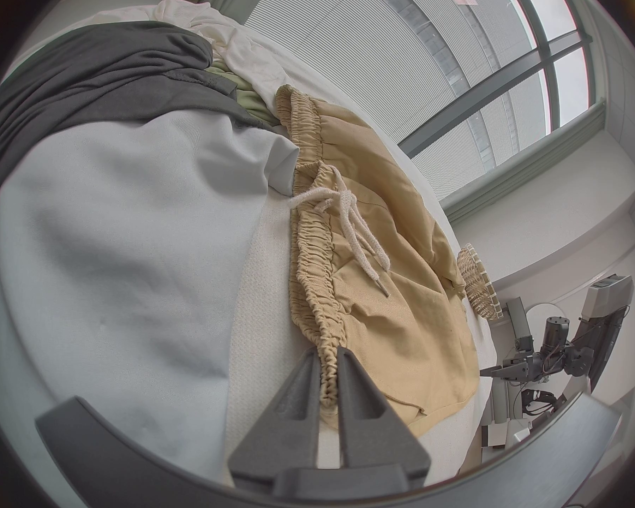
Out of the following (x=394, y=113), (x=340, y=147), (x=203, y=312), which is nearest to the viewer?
(x=203, y=312)

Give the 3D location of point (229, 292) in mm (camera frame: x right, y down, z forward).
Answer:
(-42, 19, 83)

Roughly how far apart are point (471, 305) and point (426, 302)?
1.432 ft

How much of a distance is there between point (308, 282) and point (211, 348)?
0.06 m

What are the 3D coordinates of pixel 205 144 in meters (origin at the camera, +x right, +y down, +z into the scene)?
(-0.063, -0.062, 0.084)

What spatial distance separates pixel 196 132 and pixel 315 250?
103 mm

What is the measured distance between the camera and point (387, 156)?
162 millimetres

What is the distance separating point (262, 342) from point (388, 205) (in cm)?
17.9

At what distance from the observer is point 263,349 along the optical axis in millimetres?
86

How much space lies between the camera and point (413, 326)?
0.14 m

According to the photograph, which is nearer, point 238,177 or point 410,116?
point 238,177

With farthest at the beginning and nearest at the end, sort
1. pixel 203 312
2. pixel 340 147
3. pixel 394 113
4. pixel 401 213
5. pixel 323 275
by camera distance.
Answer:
pixel 394 113
pixel 401 213
pixel 340 147
pixel 323 275
pixel 203 312

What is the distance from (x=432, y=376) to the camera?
5.85 inches

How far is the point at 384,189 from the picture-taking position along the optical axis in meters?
0.18

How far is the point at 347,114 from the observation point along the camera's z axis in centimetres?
17.0

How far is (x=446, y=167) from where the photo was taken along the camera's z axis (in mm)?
1257

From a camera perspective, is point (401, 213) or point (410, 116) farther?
point (410, 116)

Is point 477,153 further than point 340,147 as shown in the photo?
Yes

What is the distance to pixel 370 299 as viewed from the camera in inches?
5.13

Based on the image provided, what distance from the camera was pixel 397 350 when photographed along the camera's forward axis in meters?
0.13

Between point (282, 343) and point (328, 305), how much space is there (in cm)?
3.3

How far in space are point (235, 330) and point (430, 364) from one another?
0.18 meters

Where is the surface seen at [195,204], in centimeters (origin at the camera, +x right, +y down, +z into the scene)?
(-6.1, -2.5, 8.1)
